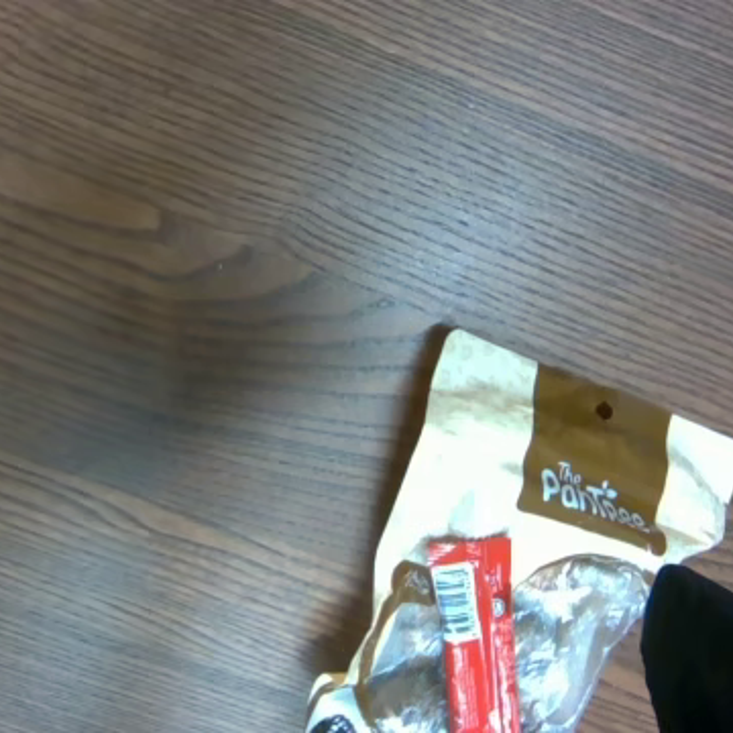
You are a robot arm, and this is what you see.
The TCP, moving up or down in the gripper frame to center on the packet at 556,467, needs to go 3 in down.
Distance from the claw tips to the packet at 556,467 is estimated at 8 in.
